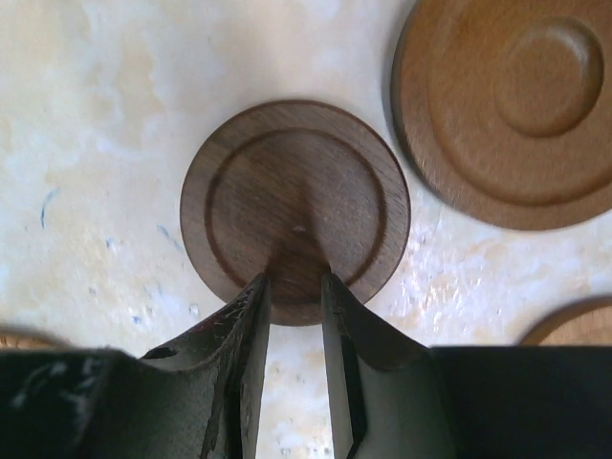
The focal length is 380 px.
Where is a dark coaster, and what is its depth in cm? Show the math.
Location: (295, 206)
Edge pixels: (192, 162), (400, 260)
Apparent span = sqrt((400 - 192)^2 + (260 - 162)^2) = 230 px
Actual span ≈ 9.0 cm
Distance from the camera = focal length * actual span / apparent span = 380 * 9.0 / 230 = 14.9 cm
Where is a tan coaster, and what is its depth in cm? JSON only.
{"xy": [512, 104], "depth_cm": 13.7}
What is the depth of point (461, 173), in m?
0.14
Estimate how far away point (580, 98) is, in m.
0.14
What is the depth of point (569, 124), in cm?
13.8
